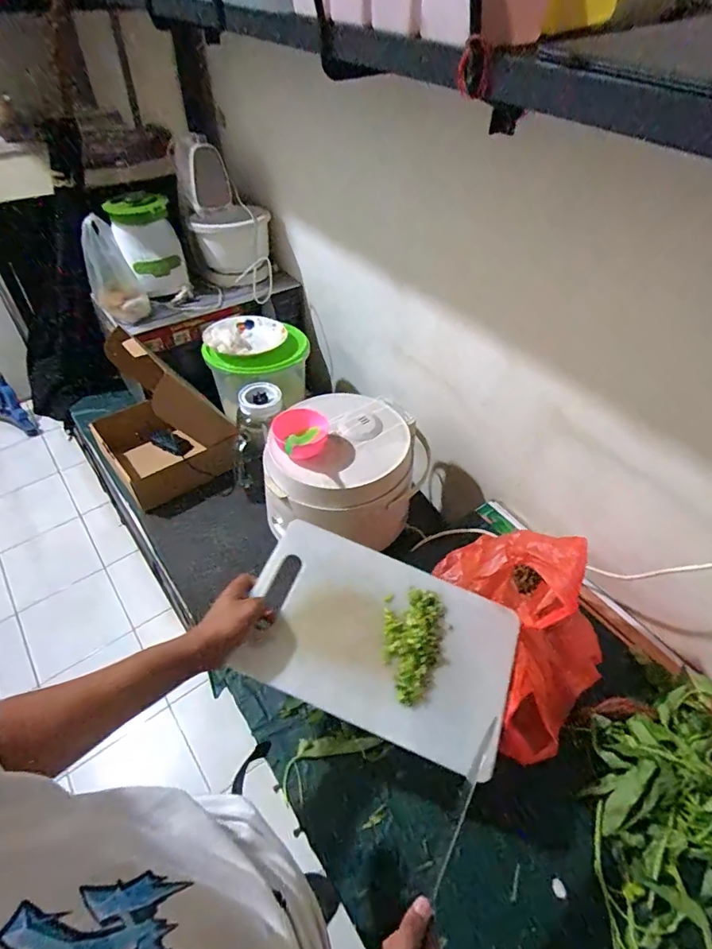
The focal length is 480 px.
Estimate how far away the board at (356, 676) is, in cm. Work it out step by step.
Edges: (252, 589), (506, 702)
Physical size ≈ 37.7 cm
Size in pixels = sqrt((506 - 252)^2 + (702 - 589)^2) = 278 px
Distance from the camera = focal length * physical size / size in pixels = 480 * 37.7 / 278 = 65.1 cm
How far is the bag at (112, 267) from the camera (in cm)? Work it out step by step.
Edges: (84, 219), (139, 322)
Physical size ≈ 26.1 cm
Size in pixels = sqrt((139 - 84)^2 + (322 - 219)^2) = 117 px
Distance from the camera = focal length * physical size / size in pixels = 480 * 26.1 / 117 = 107.1 cm
